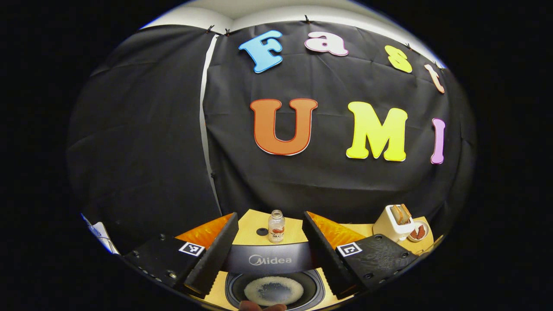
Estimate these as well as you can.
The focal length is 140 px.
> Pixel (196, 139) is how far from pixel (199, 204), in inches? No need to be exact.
17
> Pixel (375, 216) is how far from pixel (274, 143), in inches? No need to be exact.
29
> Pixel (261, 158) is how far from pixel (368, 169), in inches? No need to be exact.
22
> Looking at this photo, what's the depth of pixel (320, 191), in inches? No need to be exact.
25
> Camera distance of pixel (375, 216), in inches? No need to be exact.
22
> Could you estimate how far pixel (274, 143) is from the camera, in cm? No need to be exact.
66
